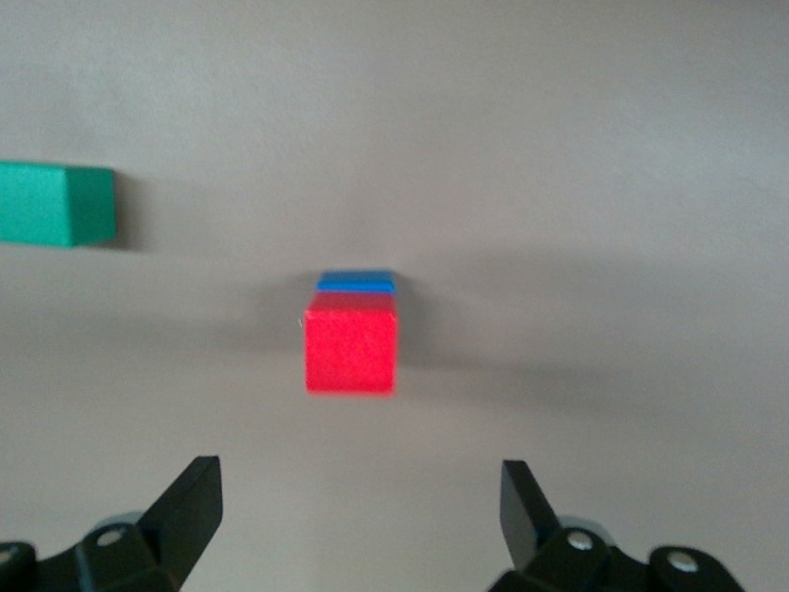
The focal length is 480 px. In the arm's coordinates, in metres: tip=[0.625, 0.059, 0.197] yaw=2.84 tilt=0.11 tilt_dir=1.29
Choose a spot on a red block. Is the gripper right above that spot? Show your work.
Red block: at (349, 326)
Going straight down, the gripper lands at: (375, 365)
Gap right in the image ≈ -0.013 m
Gap up in the image ≈ 0.023 m
Image right, in the arm's axes = (cos(yaw), sin(yaw)) = (cos(2.84), sin(2.84)) = (-0.955, 0.297)
Image up, in the arm's axes = (-sin(yaw), cos(yaw)) = (-0.297, -0.955)
Move = gap right * image right + gap up * image up = -0.013 * (-0.955, 0.297) + 0.023 * (-0.297, -0.955) = (0.006, -0.026) m
Goal = tip + move = (0.625, 0.059) + (0.006, -0.026) = (0.631, 0.033) m
Distance to move = sqrt(0.006^2 + (-0.026)^2) = 0.027 m
Lined up (within 0.02 m)? 0.027 >= 0.02, so no
